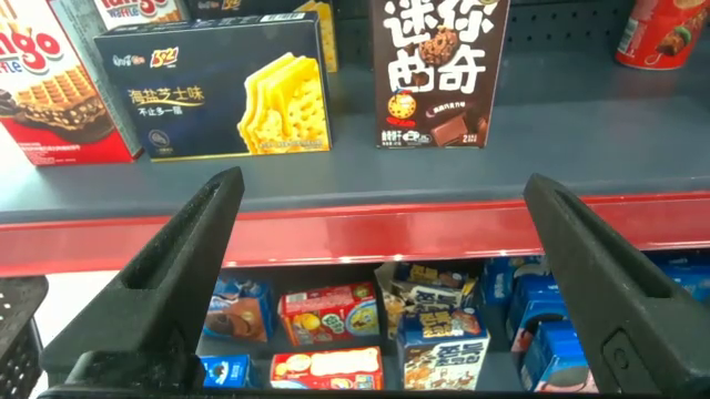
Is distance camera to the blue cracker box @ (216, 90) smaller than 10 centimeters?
No
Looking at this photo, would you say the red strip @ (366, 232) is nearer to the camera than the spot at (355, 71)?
Yes
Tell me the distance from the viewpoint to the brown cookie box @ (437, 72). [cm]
It's about 26.9 centimeters away.
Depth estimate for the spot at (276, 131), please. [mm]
Somewhere near 304 millimeters.
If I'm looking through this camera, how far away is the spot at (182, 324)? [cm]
That's 8.2 centimeters.
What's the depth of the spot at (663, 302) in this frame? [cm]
7.6 centimeters from the camera.
